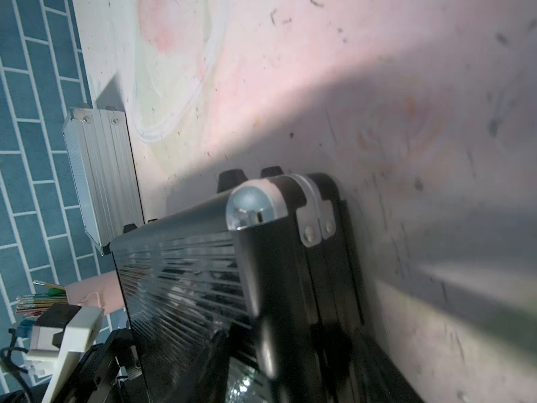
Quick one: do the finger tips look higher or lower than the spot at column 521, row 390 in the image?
In the image, the finger tips appear higher than the spot at column 521, row 390.
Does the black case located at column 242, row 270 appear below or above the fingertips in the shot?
In the shot, the black case located at column 242, row 270 is above the fingertips.
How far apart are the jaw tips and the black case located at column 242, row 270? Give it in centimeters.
That's about 3.8 centimeters.
